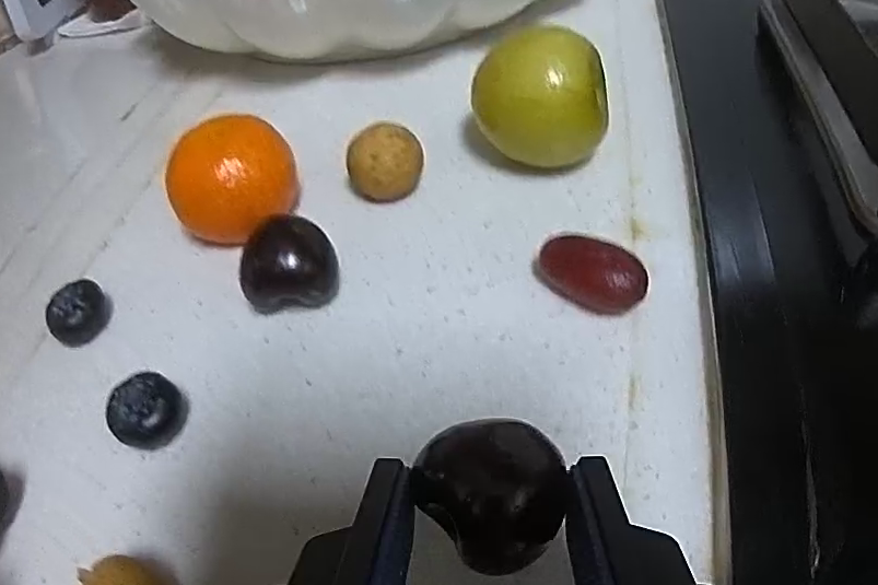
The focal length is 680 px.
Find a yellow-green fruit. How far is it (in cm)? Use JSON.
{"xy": [536, 83], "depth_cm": 20.4}
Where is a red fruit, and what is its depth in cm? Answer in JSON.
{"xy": [597, 276], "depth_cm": 18.1}
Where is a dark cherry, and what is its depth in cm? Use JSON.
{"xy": [288, 256], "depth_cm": 18.2}
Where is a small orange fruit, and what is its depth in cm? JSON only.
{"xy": [233, 167], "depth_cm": 19.8}
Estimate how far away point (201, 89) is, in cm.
30.0
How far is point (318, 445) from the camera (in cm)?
16.3
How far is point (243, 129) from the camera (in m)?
0.204
